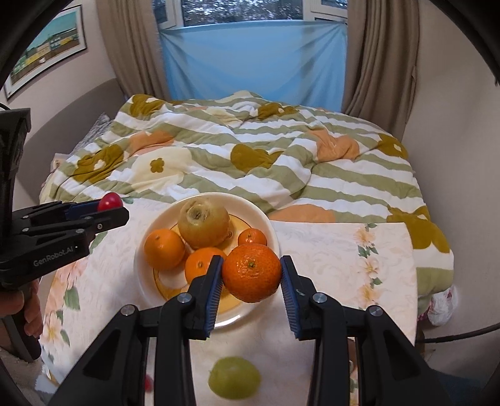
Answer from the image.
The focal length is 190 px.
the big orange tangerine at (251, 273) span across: 3.2 cm
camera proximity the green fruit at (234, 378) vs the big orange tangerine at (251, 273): the big orange tangerine
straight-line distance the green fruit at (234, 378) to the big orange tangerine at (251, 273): 13.5 cm
